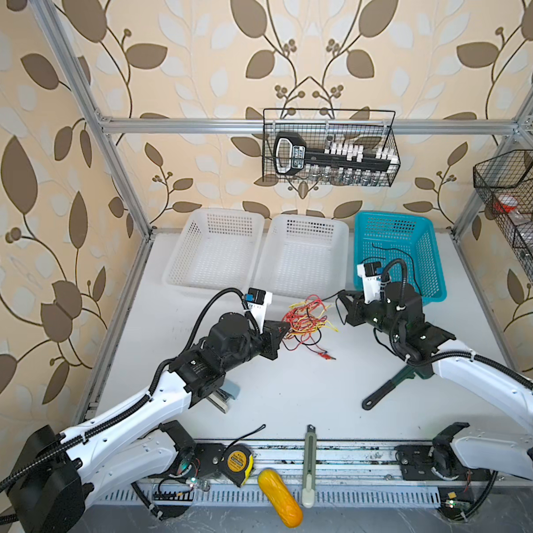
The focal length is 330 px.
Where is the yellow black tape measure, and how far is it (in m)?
(236, 461), 0.724 m
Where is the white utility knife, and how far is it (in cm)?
(310, 437), 77.9 cm
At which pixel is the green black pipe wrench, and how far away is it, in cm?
(402, 376), 86.5 cm
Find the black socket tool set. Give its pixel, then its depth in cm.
(292, 155), 85.5 cm
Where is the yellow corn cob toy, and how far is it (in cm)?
(279, 495), 68.1 cm
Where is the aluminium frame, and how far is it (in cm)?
(239, 470), 71.2 cm
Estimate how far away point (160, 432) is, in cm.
64.8
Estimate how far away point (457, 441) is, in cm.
62.7
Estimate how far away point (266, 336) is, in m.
0.669
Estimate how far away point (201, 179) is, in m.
1.085
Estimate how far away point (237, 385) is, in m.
0.877
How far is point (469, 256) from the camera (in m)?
1.204
